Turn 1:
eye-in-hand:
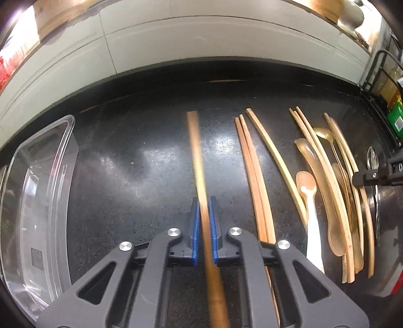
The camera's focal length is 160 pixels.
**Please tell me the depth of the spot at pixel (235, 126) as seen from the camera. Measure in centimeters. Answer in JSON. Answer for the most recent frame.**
{"answer_cm": 17.7}

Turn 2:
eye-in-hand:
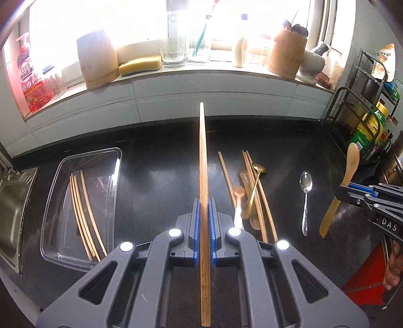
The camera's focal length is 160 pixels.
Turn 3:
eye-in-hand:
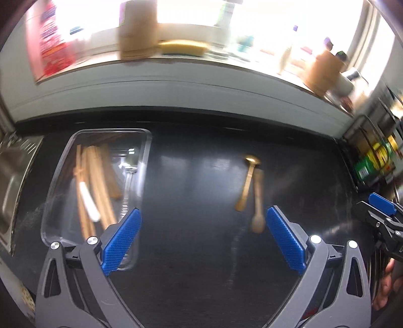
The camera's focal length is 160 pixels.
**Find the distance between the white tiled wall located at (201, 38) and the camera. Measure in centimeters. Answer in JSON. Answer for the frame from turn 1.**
{"answer_cm": 17.8}

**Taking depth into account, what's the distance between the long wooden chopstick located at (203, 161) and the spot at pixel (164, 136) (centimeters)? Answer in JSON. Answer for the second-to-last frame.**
{"answer_cm": 29.6}

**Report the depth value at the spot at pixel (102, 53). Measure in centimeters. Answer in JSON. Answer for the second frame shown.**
{"answer_cm": 21.7}

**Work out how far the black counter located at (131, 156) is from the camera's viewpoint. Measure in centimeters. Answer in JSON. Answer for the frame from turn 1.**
{"answer_cm": 15.8}

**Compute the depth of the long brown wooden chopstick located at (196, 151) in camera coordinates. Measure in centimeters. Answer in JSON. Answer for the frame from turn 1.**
{"answer_cm": 16.0}

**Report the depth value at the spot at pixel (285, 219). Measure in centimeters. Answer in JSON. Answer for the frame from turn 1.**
{"answer_cm": 12.0}

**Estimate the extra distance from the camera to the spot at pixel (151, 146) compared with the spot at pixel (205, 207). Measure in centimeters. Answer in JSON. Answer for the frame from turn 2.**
{"answer_cm": 26.9}

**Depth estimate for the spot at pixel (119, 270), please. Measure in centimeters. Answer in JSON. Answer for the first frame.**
{"answer_cm": 4.9}

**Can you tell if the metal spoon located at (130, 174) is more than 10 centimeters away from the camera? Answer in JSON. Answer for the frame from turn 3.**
{"answer": true}

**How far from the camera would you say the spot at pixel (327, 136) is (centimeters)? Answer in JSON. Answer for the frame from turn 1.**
{"answer_cm": 15.5}

